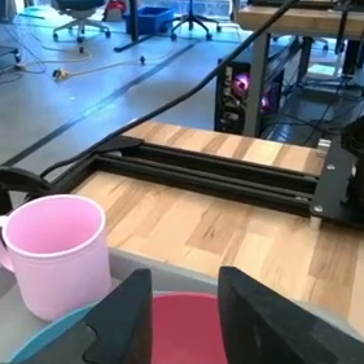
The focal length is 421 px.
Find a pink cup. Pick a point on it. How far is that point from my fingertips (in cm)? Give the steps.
Where the fingertips would meet: pixel (189, 286), depth: about 11.0 cm
Pink cup: pixel (59, 254), depth: about 32.4 cm
Ahead = object depth - fingertip depth = 32.4 - 11.0 = 21.4 cm
Right of the fingertips: about -8.0 cm
Down from the fingertips: about 1.2 cm
Distance = sqrt(ahead^2 + right^2 + down^2) = sqrt(21.4^2 + (-8.0)^2 + 1.2^2) = 22.9 cm
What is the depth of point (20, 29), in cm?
520.8
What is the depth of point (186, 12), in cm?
515.6
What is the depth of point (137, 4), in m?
4.98
